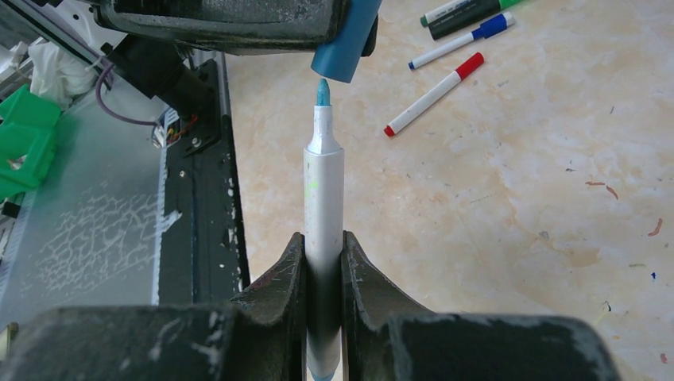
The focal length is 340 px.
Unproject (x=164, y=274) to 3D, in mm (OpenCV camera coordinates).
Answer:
(-207, 98, 411)

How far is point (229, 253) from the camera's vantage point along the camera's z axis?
38.6 centimetres

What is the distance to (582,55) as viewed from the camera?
0.30 m

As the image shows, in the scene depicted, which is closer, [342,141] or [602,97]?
[602,97]

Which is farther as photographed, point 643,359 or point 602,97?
point 602,97

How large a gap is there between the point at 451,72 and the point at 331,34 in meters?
0.31

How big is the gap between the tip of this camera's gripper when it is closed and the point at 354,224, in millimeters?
185

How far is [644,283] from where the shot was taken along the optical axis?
0.22 meters

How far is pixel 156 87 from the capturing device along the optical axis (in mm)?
460

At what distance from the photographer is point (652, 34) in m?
0.28

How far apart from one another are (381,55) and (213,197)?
27.5 centimetres

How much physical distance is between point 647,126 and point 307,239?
0.956 ft

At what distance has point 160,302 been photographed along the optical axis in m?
0.39

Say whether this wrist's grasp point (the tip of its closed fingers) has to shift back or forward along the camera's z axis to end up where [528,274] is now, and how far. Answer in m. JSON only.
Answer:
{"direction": "forward", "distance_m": 0.100}

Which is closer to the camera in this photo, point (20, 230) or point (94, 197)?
point (94, 197)

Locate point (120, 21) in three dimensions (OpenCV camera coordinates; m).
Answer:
(-0.067, -0.053, 0.104)

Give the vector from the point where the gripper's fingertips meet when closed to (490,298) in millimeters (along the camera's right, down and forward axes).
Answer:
(117, 58, 105)

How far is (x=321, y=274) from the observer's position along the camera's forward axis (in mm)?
103

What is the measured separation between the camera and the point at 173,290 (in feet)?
1.29

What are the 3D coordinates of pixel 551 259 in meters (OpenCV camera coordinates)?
(0.155, 0.049, 0.247)

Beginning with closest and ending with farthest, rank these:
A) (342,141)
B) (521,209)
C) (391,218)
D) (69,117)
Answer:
(521,209), (391,218), (342,141), (69,117)

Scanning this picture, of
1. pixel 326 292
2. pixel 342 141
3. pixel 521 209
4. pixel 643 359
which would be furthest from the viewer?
pixel 342 141

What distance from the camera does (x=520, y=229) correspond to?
0.868 feet

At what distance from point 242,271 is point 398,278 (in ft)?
0.57

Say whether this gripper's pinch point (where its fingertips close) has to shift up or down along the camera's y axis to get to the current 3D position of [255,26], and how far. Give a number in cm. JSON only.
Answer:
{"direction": "up", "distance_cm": 6.7}

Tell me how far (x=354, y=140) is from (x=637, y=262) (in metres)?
0.26
